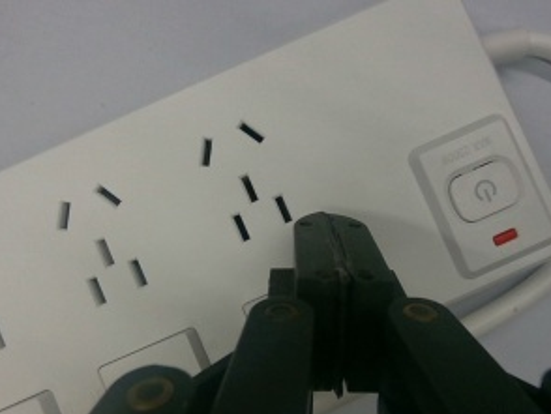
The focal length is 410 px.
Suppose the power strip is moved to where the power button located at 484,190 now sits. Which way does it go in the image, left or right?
right
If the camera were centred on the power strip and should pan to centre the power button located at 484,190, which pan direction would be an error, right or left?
left
